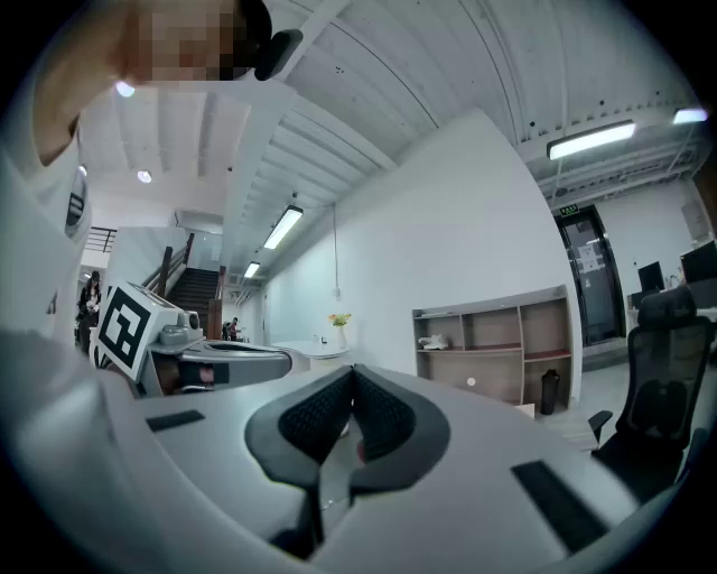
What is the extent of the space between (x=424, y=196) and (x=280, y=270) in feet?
11.554

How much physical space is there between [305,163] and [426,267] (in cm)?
167.6

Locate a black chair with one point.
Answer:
(668,369)

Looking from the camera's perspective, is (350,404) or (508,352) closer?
(350,404)

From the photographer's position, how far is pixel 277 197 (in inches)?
81.03

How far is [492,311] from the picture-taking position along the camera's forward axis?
83.6cm

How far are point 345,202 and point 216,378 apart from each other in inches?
91.09

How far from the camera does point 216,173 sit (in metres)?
1.509

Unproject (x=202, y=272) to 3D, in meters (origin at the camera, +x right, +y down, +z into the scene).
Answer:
(-3.786, -0.280, 3.289)

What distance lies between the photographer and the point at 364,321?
1630mm

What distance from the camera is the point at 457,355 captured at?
3.124ft

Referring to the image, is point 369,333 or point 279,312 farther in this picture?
point 279,312

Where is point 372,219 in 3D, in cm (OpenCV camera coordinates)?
(16.3, -68.2, 169.5)

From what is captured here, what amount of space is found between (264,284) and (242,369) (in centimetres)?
528.5

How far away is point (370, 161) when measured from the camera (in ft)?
5.430

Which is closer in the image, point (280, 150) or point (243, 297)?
point (280, 150)

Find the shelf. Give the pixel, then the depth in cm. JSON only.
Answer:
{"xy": [505, 343], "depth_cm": 75.2}

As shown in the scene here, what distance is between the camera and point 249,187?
1609mm

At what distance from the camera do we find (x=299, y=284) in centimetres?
287.1
